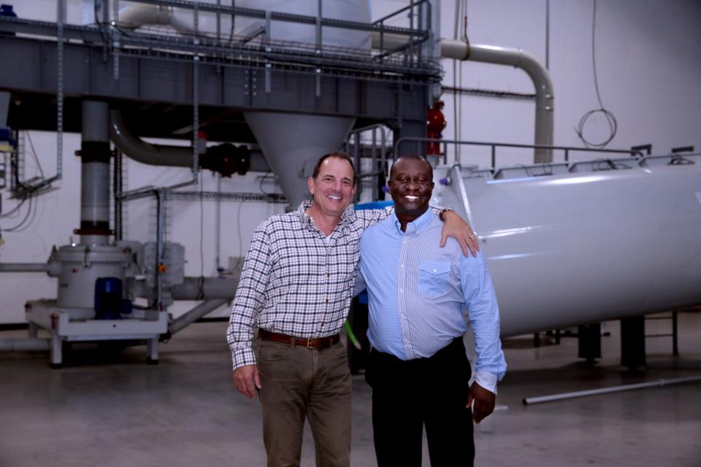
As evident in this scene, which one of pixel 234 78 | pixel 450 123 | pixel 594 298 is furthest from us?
pixel 450 123

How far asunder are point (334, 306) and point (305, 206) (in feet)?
1.33

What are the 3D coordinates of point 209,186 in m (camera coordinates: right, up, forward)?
(-2.52, 0.84, 14.04)

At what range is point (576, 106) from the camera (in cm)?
1650

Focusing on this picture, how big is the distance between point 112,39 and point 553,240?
14.9 feet

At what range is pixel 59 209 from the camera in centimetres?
1312

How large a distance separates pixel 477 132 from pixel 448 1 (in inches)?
103

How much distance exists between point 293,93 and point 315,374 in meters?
5.99

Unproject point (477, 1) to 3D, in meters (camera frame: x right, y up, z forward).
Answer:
(2.51, 4.60, 15.61)

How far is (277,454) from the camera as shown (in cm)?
283

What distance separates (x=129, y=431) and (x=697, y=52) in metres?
16.6

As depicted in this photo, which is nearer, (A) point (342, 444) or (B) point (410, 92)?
(A) point (342, 444)

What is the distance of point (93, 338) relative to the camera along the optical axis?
855cm

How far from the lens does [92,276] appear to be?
29.5 feet

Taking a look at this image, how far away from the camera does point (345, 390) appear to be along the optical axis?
2.97 metres

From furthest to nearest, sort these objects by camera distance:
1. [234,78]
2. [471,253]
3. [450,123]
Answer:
[450,123] > [234,78] > [471,253]

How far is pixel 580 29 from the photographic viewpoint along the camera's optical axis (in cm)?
1650

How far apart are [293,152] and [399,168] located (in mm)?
6019

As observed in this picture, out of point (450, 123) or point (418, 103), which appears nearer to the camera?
point (418, 103)

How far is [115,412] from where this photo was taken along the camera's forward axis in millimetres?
6336

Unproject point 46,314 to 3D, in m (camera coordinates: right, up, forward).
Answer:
(-3.44, -0.92, 8.91)

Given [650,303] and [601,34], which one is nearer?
[650,303]

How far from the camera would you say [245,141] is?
1197 centimetres
